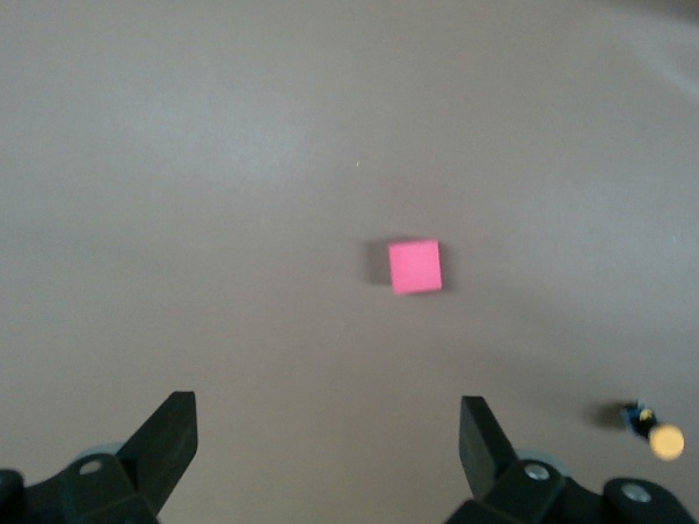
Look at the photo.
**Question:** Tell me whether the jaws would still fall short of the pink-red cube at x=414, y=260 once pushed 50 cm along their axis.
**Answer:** No.

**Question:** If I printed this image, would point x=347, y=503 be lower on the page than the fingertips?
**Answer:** Yes.

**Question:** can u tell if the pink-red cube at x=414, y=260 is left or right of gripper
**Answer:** Right.

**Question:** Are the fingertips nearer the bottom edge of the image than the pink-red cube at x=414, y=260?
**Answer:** Yes.

